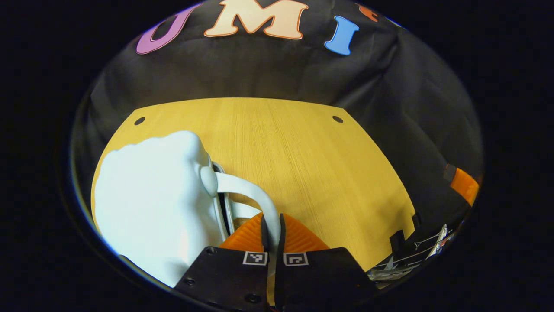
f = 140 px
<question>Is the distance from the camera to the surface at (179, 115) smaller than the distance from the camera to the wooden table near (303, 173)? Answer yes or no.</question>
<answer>No.</answer>
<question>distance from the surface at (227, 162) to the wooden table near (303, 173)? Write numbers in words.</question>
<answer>Nineteen centimetres.</answer>
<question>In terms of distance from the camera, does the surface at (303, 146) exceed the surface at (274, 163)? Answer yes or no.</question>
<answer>Yes.</answer>
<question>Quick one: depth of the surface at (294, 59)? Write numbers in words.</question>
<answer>Forty-two centimetres.</answer>
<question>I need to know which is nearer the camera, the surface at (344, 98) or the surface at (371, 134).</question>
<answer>The surface at (344, 98).</answer>
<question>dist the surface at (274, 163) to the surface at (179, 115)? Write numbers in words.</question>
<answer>Forty centimetres.</answer>
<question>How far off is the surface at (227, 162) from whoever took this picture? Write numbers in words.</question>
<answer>Thirty-one centimetres.</answer>
